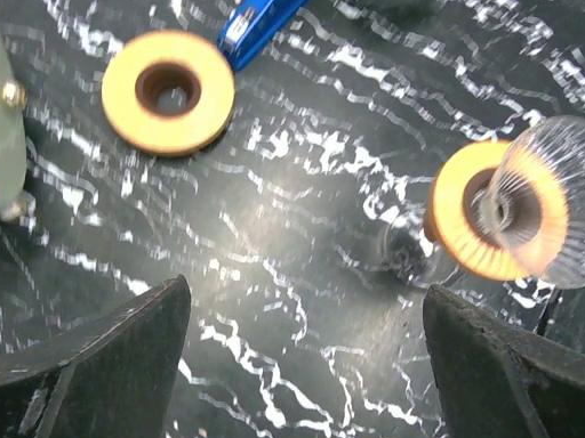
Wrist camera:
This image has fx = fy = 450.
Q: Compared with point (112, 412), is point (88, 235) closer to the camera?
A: No.
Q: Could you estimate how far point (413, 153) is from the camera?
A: The camera is 18.4 in from point (413, 153).
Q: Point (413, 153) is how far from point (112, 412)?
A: I'd say 16.7 in.
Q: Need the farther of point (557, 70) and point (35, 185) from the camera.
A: Point (557, 70), by depth.
